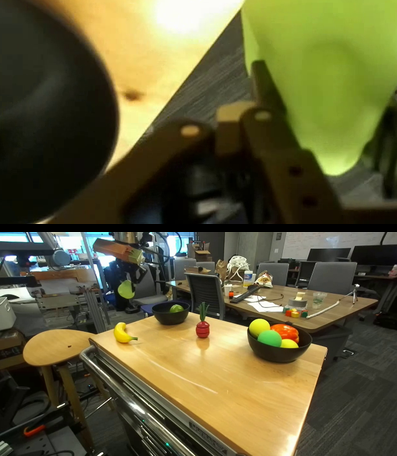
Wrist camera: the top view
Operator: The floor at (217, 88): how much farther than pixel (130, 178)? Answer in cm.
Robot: roughly 140 centimeters
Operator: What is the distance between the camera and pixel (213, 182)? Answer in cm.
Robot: roughly 12 centimeters
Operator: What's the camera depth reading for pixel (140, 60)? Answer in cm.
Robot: roughly 32 centimeters
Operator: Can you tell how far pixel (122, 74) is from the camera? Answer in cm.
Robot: roughly 33 centimeters
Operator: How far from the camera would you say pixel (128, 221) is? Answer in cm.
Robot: roughly 10 centimeters
